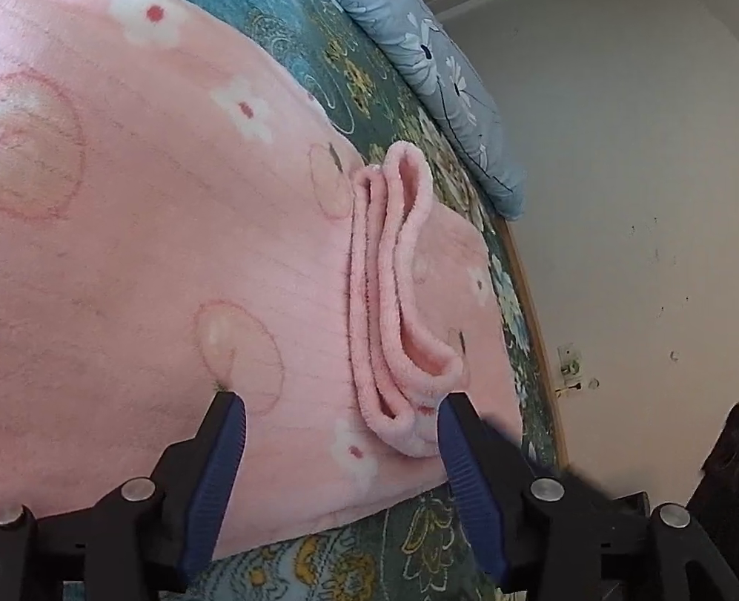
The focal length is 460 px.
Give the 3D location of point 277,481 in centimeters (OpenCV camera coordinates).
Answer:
(-3.2, 6.4, 15.0)

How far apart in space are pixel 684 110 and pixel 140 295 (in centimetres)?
286.4

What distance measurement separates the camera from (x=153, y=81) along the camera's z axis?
14.0cm

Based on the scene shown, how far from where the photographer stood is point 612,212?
2.067 m

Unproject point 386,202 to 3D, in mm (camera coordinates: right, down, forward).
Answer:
(10, -56, 256)

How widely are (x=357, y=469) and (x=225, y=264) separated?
4.18 inches

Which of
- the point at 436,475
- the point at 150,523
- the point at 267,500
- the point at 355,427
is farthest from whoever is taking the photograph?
the point at 436,475

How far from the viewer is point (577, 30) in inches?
96.93

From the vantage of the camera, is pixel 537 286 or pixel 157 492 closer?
pixel 157 492

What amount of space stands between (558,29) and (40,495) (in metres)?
3.413

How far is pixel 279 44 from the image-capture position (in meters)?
0.326

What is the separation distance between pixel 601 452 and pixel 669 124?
1796mm

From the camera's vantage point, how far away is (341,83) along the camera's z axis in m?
0.428

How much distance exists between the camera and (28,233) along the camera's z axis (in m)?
0.090

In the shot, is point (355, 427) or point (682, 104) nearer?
point (355, 427)

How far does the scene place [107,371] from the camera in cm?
10.5

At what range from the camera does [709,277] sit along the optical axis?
1.745m

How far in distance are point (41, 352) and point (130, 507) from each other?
4.7 cm

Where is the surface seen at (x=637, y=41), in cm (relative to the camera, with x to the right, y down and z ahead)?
(177.8, -164.3, 222.4)

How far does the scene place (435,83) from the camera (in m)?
0.723

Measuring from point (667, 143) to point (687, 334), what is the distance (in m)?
1.047

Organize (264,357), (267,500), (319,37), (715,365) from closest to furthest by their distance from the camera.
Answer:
1. (267,500)
2. (264,357)
3. (319,37)
4. (715,365)

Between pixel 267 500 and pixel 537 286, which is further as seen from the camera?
pixel 537 286
